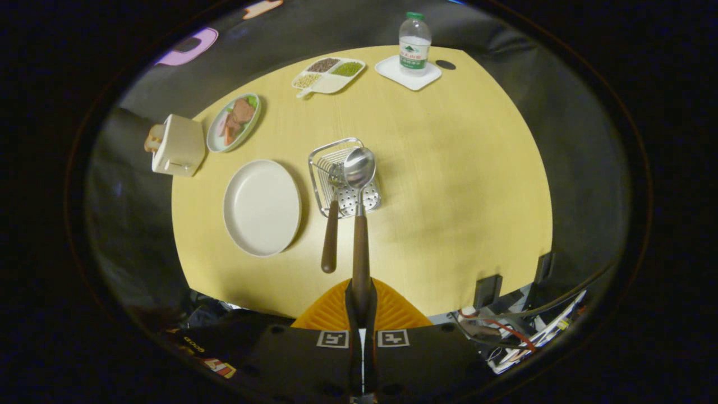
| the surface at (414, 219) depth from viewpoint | 12 inches. |
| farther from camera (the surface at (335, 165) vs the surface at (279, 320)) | The surface at (279, 320). |
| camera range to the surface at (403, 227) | 12 inches. |
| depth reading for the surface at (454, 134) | 11 inches. |
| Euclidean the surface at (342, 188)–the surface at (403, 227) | 5 inches. |
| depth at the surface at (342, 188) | 11 inches. |
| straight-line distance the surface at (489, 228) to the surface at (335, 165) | 12 inches. |
